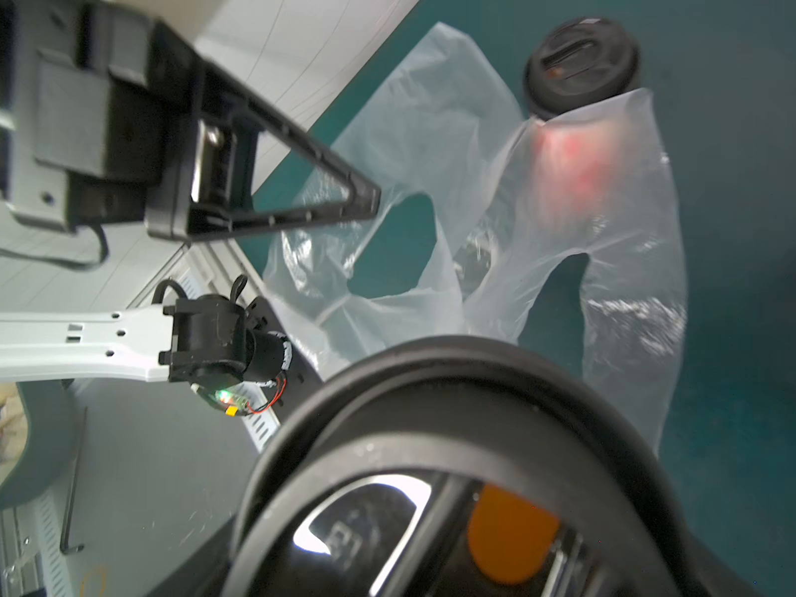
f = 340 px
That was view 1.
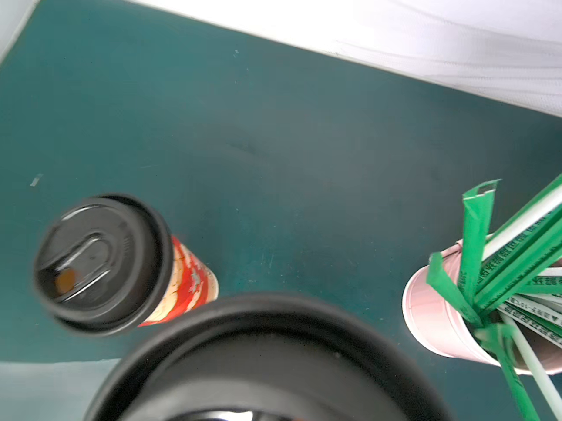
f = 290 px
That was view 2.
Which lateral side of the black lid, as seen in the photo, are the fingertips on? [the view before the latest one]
left
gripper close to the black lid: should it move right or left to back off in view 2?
right
